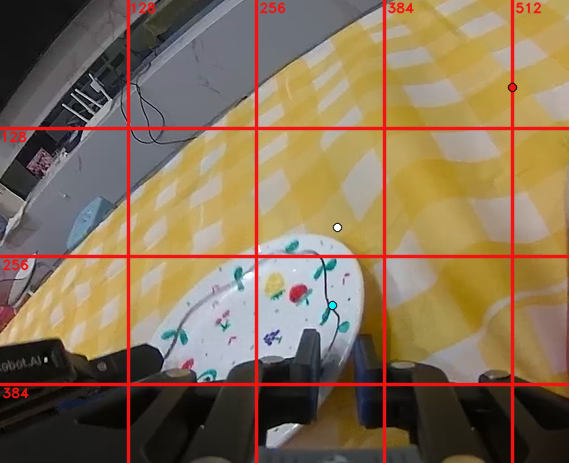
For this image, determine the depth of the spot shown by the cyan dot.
It's about 17.4 centimeters away.
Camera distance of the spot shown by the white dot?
Roughly 23.2 centimeters from the viewpoint.
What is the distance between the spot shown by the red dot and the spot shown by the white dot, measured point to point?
Looks like 12.7 centimeters.
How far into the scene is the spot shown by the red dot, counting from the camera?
Close to 21.0 centimeters.
